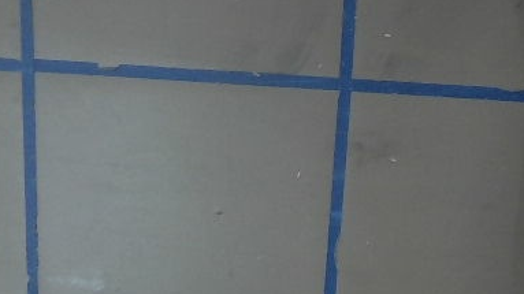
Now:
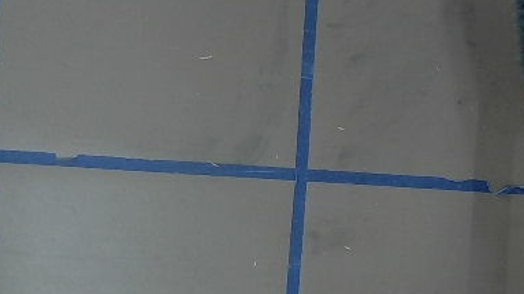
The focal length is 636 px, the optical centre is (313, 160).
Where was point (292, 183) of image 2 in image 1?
[335, 94]
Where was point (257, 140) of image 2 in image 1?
[300, 48]
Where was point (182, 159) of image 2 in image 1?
[223, 68]
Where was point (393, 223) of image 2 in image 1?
[441, 135]
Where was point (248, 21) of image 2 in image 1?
out of view
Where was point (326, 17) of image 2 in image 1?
out of view
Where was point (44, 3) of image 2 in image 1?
out of view
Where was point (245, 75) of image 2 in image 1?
out of view
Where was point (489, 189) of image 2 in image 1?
out of view
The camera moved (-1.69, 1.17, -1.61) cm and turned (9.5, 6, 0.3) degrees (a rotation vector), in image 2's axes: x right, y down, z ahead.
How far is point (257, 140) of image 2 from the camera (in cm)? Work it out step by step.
Match in image 1: (300, 48)
Lens distortion: small
Without the rotation = (300, 48) rotated by (-9.5, -6, -0.3) degrees = (233, 154)
Shift in x = 233 - 257 = -24 px
Pixels from centre = 233 - 313 = -80 px
Depth = (focal length × move right - pixels from centre × move ahead) / shift = (636 × (-1.69) - (-80) × (-1.61)) / (-24) = (-1074.84 - 128.8) / (-24) = -1203.64 / (-24) = 50.2 cm
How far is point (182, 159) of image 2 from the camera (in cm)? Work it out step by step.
Match in image 1: (223, 68)
Lens distortion: small
Without the rotation = (223, 68) rotated by (-9.5, -6, -0.3) degrees = (155, 174)
Shift in x = 155 - 182 = -27 px
Pixels from centre = 155 - 313 = -158 px
Depth = (focal length × move right - pixels from centre × move ahead) / shift = (636 × (-1.69) - (-158) × (-1.61)) / (-27) = (-1074.84 - 254.38) / (-27) = -1329.22 / (-27) = 49.2 cm
